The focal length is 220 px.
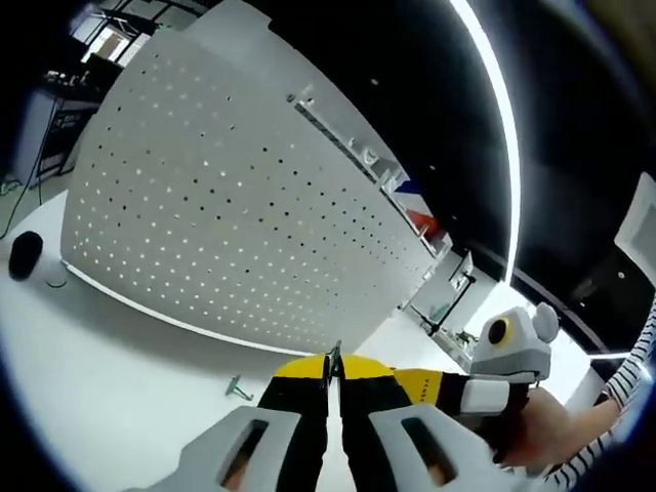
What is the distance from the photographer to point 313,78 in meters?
2.15

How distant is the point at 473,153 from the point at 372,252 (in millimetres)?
2764

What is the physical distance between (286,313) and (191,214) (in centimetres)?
23.9

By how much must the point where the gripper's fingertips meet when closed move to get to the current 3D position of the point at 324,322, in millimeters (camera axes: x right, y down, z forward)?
(-9, 96, 317)

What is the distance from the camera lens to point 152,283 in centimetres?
23.9

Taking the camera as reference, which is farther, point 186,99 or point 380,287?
point 380,287

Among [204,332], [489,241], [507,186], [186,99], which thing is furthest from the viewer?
[489,241]

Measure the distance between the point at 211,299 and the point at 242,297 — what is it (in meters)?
0.05

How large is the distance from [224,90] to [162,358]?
36.0cm

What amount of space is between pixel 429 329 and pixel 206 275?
2.26m

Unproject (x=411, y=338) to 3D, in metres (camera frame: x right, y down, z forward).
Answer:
(0.536, 0.566, 1.279)

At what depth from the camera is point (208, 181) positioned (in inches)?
8.83

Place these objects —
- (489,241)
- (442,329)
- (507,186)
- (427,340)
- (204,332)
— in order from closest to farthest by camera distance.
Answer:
(204,332)
(427,340)
(507,186)
(442,329)
(489,241)

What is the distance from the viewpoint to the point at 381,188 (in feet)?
9.28

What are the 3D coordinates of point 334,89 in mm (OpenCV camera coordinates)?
(64, -2217, 2351)

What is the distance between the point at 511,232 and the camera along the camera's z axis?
2.36m

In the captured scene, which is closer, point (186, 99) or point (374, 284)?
point (186, 99)

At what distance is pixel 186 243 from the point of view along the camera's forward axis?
0.801 ft

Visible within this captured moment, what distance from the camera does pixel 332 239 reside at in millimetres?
348

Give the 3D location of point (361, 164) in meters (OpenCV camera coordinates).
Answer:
(0.399, -1.123, 2.594)

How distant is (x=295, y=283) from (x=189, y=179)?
23.1cm

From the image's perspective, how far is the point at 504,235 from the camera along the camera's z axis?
3049 mm

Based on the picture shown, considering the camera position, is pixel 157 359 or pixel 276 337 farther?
pixel 276 337

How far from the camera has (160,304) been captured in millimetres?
258

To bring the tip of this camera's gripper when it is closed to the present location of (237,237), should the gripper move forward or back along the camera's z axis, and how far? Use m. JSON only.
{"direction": "forward", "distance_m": 0.151}

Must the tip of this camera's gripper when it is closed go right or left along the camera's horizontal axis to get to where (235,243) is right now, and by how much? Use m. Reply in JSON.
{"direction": "left", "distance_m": 0.127}

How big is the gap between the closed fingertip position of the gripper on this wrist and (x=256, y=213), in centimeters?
20.3
